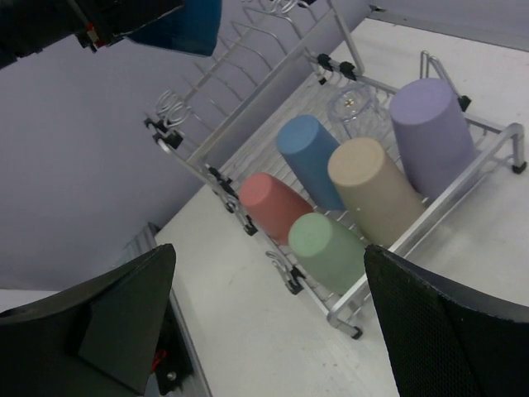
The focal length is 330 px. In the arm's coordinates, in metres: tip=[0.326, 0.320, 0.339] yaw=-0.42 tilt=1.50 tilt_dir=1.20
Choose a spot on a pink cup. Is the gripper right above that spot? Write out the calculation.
Pink cup: at (273, 204)
Spot straight below the gripper: (420, 355)
Error right in the picture: about -0.111 m
Error up in the picture: about 0.170 m
Picture right, in the arm's axes = (cos(yaw), sin(yaw)) = (cos(-0.42), sin(-0.42)) = (0.913, -0.408)
Picture up, in the arm's axes = (-sin(yaw), cos(yaw)) = (0.408, 0.913)
Move = error right * picture right + error up * picture up = -0.111 * (0.913, -0.408) + 0.170 * (0.408, 0.913) = (-0.032, 0.200) m
Target = tip + move = (0.326, 0.320) + (-0.032, 0.200) = (0.294, 0.520) m
Length of the move = sqrt((-0.032)^2 + 0.200^2) = 0.203 m
Lined up (within 0.02 m)? 0.203 >= 0.02, so no
